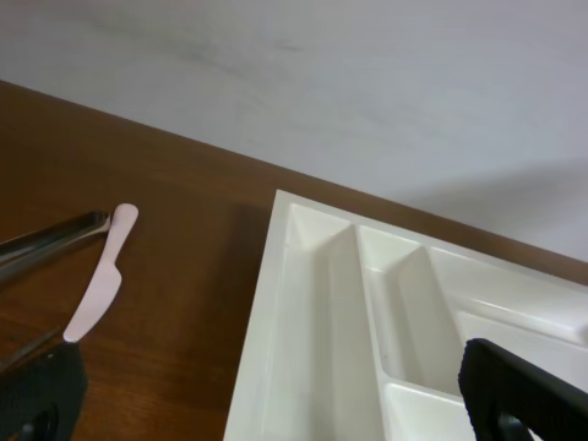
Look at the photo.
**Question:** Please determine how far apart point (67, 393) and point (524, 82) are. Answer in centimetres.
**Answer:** 64.4

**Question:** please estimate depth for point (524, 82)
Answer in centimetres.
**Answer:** 56.1

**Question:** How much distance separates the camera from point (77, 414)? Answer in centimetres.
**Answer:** 9.1

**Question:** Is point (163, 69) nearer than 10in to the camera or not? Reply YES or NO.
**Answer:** NO

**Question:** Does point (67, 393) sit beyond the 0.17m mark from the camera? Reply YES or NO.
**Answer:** NO

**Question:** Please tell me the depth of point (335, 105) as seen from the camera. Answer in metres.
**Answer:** 0.587

